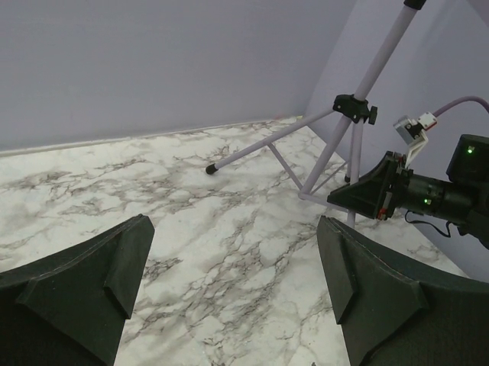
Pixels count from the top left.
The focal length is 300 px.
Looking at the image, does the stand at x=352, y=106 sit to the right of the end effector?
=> Yes.
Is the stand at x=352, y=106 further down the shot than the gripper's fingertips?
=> No.
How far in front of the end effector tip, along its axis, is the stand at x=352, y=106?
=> 13 inches.
